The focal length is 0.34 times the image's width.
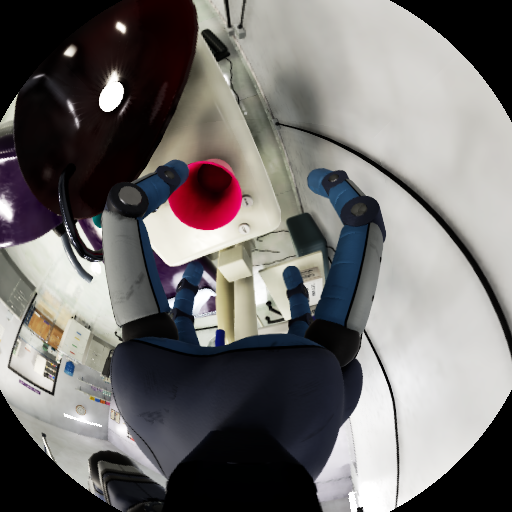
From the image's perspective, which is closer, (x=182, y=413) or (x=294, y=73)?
(x=182, y=413)

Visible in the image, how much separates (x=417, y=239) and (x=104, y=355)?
552.6cm

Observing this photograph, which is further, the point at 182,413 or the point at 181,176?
the point at 181,176

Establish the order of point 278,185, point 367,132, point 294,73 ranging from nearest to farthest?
point 367,132 → point 294,73 → point 278,185

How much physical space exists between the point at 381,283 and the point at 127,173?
41.9 cm

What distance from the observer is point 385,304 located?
0.27 m

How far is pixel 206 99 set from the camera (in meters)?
0.13

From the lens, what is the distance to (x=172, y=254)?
28.2cm

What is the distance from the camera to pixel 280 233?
1.21 meters

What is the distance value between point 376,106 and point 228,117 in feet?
0.57

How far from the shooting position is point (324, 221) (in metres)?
0.59

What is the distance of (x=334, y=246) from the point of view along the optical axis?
563mm

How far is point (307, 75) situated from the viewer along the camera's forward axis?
0.19m

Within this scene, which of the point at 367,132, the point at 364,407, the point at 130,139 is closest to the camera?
the point at 130,139

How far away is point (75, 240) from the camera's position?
7.7 cm

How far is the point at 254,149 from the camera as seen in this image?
192mm

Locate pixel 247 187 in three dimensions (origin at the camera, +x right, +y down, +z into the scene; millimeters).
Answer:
(-11, -90, 216)

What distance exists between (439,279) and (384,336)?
247 mm

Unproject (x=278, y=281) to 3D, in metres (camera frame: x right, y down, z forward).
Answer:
(0.062, 0.070, 0.470)

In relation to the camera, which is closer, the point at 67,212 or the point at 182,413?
the point at 182,413

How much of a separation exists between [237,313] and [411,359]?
13.46 inches

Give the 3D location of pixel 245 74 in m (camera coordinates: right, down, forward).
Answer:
(-0.052, -0.897, 0.522)

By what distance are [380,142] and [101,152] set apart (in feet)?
1.13
